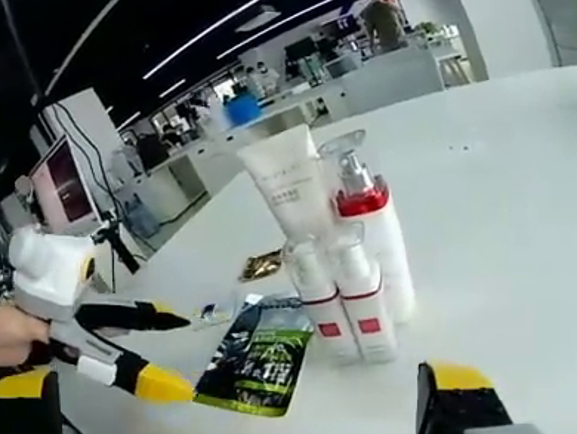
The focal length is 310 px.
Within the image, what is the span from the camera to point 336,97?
7.481 feet

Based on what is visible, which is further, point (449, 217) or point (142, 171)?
point (142, 171)

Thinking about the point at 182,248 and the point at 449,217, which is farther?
the point at 182,248

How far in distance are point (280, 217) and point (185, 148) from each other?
10.796ft

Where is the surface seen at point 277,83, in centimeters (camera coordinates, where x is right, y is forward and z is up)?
(-13.3, 517.7, 235.8)

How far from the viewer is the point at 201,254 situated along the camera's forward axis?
1.934 feet

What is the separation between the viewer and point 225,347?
1.047 ft

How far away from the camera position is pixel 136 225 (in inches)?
135.25

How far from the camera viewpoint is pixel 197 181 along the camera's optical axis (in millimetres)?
3635

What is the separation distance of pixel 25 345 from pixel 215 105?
3.002 m

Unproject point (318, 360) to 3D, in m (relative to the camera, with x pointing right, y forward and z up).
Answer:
(0.031, 0.260, -0.128)

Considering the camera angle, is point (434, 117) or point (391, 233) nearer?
point (391, 233)

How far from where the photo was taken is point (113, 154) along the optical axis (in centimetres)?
346.2

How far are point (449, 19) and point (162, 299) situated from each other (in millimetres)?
5469

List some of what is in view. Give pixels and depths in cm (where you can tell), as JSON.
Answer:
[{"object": "red-collared bottle", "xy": [366, 227]}, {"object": "tube", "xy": [284, 182], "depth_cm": 23.4}, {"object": "sachet", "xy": [262, 360], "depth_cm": 28.2}]

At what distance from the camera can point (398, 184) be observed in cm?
49.5

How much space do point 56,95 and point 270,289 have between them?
4.969 meters

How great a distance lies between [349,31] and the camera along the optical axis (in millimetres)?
4094
